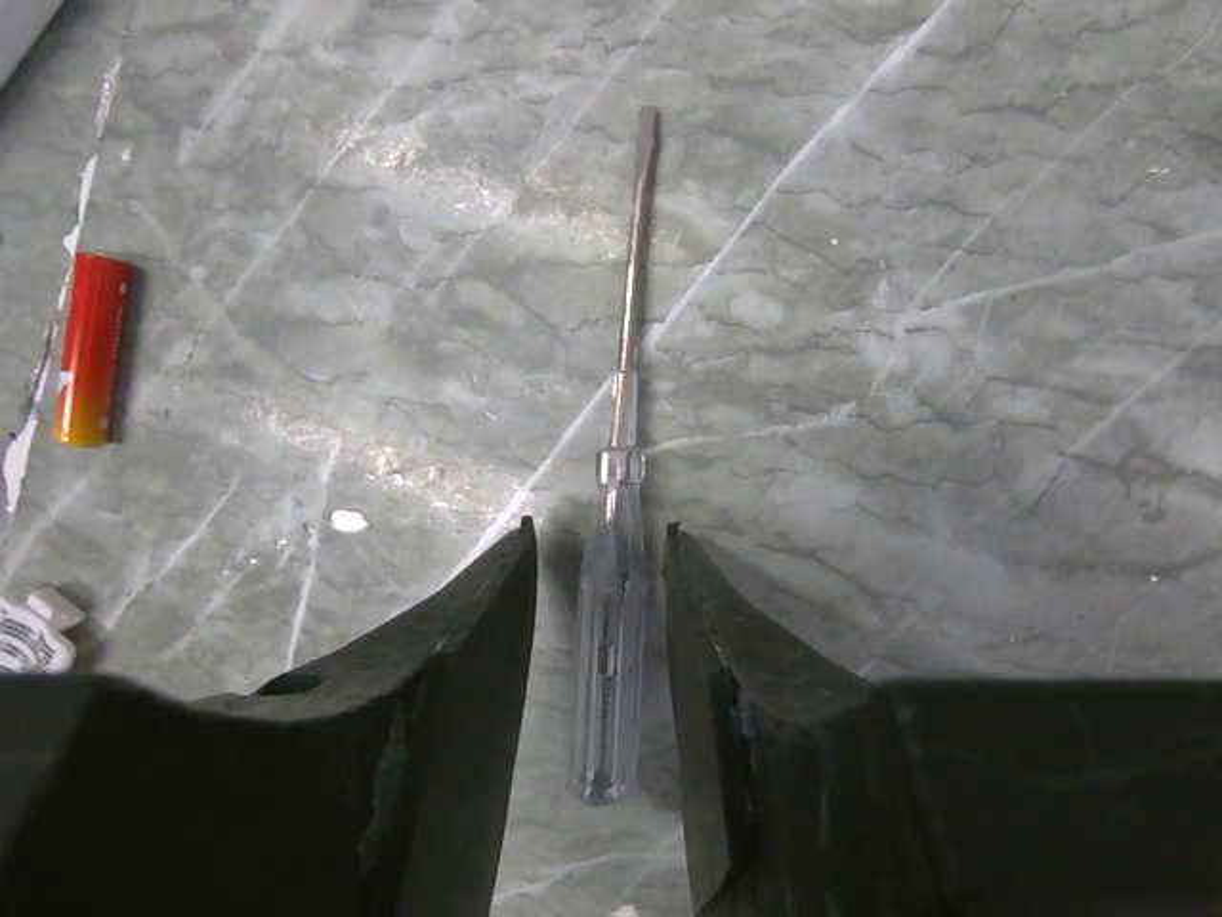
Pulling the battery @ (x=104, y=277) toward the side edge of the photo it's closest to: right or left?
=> left
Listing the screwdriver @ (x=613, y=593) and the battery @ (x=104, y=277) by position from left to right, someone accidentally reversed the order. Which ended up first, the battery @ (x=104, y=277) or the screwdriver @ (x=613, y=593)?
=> the screwdriver
